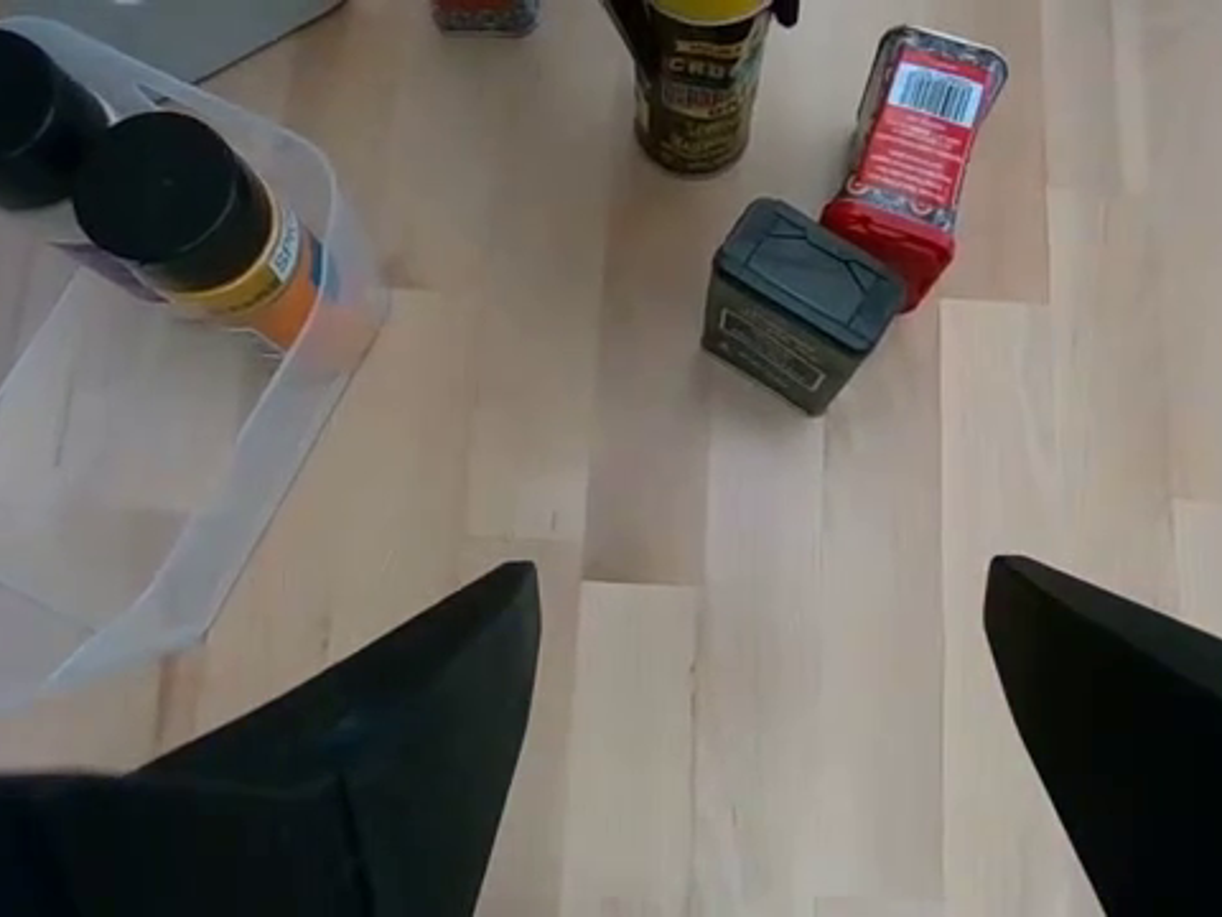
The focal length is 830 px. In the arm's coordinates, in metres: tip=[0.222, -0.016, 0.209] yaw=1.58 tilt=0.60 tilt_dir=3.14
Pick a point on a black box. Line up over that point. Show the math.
Black box: at (805, 296)
Spot straight below the gripper: (703, 638)
Error right in the image ≈ 0.029 m
Error up in the image ≈ 0.103 m
Image right, in the arm's axes = (cos(yaw), sin(yaw)) = (cos(1.58), sin(1.58)) = (-0.009, 1.000)
Image up, in the arm's axes = (-sin(yaw), cos(yaw)) = (-1.000, -0.009)
Move = error right × image right + error up × image up = 0.029 × (-0.009, 1.000) + 0.103 × (-1.000, -0.009) = (-0.103, 0.028) m
Target = tip + move = (0.222, -0.016) + (-0.103, 0.028) = (0.119, 0.012) m
Length of the move = √((-0.103)² + 0.028²) = 0.107 m
Lined up before moving (within 0.02 m)? 0.107 ≥ 0.02, so no
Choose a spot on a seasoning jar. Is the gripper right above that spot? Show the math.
Seasoning jar: at (179, 207)
Spot straight below the gripper: (703, 638)
Error right in the image ≈ -0.148 m
Error up in the image ≈ 0.110 m
Image right, in the arm's axes = (cos(yaw), sin(yaw)) = (cos(1.58), sin(1.58)) = (-0.009, 1.000)
Image up, in the arm's axes = (-sin(yaw), cos(yaw)) = (-1.000, -0.009)
Move = error right × image right + error up × image up = -0.148 × (-0.009, 1.000) + 0.110 × (-1.000, -0.009) = (-0.109, -0.149) m
Target = tip + move = (0.222, -0.016) + (-0.109, -0.149) = (0.113, -0.165) m
Length of the move = √((-0.109)² + (-0.149)²) = 0.185 m
Lined up (within 0.02 m)? 0.185 ≥ 0.02, so no
